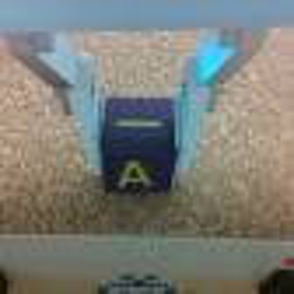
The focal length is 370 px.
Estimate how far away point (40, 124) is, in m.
0.228
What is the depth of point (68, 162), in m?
0.213
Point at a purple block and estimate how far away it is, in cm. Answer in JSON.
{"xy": [138, 152], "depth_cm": 18.0}
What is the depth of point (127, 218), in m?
0.195
